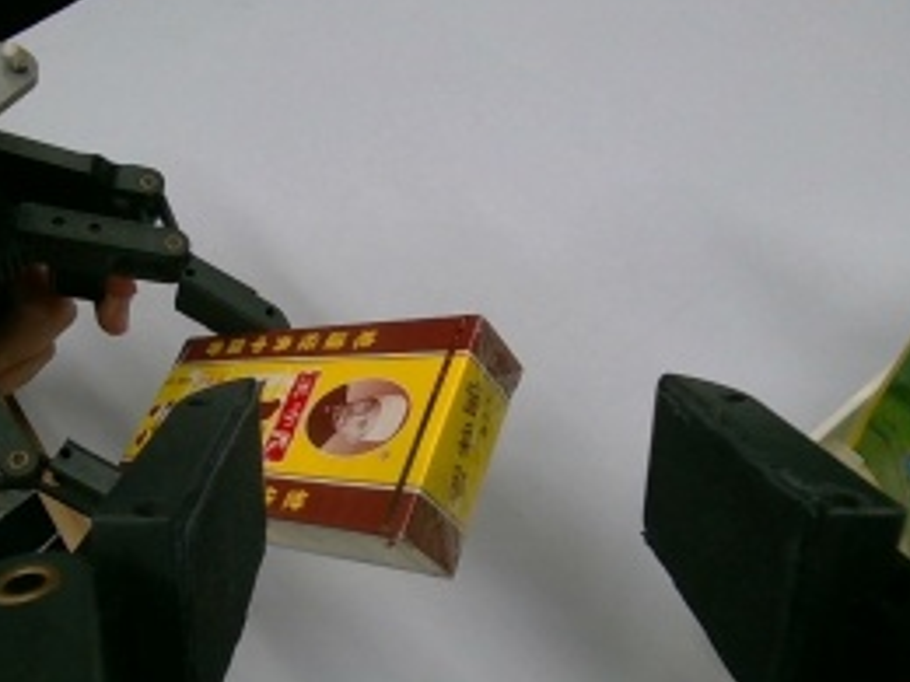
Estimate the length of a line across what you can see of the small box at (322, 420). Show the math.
Actual size: about 6.0 cm
Endpoints: (300, 546), (340, 326)
Size in the image = sqrt((340 - 300)^2 + (546 - 326)^2) = 224 px
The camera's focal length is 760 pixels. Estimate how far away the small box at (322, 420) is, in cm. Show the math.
Depth = focal length * actual size / size in the image = 760 * 6.0 / 224 = 20.4 cm
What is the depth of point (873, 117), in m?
0.367
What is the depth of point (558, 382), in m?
0.324
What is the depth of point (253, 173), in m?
0.419
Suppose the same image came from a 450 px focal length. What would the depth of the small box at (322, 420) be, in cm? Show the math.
Depth = focal length * actual size / size in the image = 450 * 6.0 / 224 = 12.1 cm
